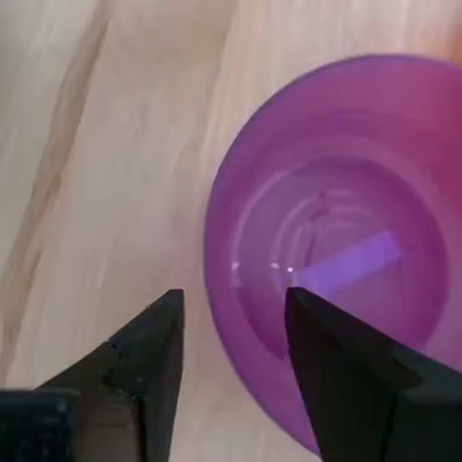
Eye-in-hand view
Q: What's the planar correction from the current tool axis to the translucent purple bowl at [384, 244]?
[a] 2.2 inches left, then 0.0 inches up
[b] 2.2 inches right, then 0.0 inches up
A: [b] 2.2 inches right, then 0.0 inches up
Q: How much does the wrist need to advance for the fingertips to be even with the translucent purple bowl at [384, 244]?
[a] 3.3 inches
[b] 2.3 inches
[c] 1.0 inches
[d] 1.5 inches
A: [d] 1.5 inches
